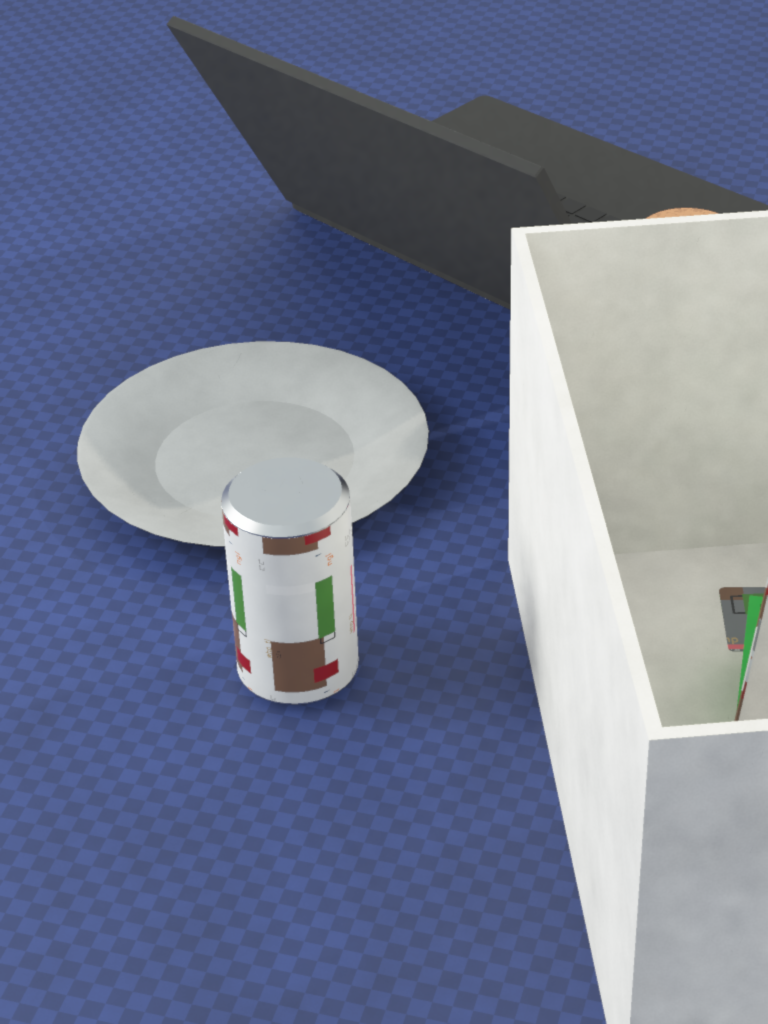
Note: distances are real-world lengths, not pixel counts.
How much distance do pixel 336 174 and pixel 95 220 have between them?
0.218 meters

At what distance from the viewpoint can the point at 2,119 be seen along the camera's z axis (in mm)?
1661

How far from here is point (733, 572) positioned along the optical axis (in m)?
1.177

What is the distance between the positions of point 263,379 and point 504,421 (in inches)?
6.28

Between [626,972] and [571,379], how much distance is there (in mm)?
367

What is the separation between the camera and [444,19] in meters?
1.787

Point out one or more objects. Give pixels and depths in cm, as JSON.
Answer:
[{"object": "can", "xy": [291, 579], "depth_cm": 104.6}, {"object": "laptop", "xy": [431, 167], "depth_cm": 128.0}]

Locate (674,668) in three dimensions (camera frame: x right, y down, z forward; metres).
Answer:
(0.157, 0.085, 1.114)

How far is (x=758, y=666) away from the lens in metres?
0.919

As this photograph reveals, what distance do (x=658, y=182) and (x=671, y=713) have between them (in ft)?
1.841

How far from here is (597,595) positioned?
2.829ft

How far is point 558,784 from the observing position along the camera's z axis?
3.419 feet

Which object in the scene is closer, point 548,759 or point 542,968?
point 542,968

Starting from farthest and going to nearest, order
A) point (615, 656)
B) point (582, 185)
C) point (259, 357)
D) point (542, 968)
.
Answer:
point (582, 185) > point (259, 357) > point (542, 968) > point (615, 656)

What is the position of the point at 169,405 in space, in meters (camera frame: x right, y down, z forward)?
(-0.137, -0.068, 1.316)

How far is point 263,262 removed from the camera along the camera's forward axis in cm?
147.1

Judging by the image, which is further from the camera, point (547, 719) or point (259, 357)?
point (259, 357)

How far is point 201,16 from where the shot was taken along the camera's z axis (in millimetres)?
1807
